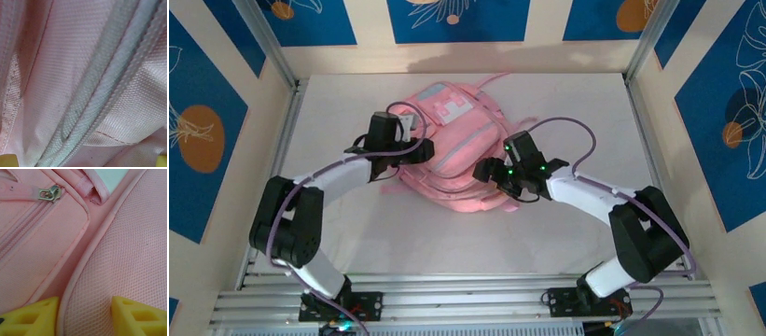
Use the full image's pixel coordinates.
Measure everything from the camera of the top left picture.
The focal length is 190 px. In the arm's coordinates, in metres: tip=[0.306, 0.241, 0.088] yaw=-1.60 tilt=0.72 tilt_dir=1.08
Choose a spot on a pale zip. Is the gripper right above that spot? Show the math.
Pale zip: pixel (113, 78)
Going straight down, the gripper lands at: (97, 156)
Error right in the image ≈ 0.021 m
Error up in the image ≈ 0.045 m
Image right, in the arm's axes = (cos(yaw), sin(yaw)) = (cos(-1.60), sin(-1.60)) = (-0.029, -1.000)
Image up, in the arm's axes = (-sin(yaw), cos(yaw)) = (1.000, -0.029)
Move = error right * image right + error up * image up = 0.021 * (-0.029, -1.000) + 0.045 * (1.000, -0.029) = (0.044, -0.022) m
Goal = tip + move = (0.306, 0.241) + (0.044, -0.022) = (0.350, 0.219) m
Length of the move = sqrt(0.044^2 + (-0.022)^2) = 0.049 m
Lined up (within 0.02 m)? 0.049 >= 0.02, so no
